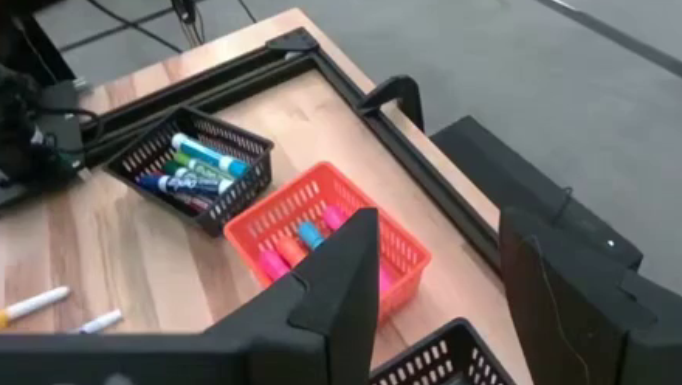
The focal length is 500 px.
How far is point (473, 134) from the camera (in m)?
1.035
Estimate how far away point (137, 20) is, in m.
2.684
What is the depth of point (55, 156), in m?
0.585
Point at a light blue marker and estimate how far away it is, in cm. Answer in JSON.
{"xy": [183, 143], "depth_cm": 56.1}
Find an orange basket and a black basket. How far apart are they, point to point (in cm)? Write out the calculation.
Orange basket: at (321, 188), depth ≈ 48.3 cm
Black basket: at (143, 159), depth ≈ 55.5 cm
Gap in the image plane ≈ 21.0 cm
Depth gap = 55.5 − 48.3 = 7.2 cm
Straight-line distance = √(gap in the image plane² + depth gap²) = √(21.0² + 7.2²) = 22.2 cm
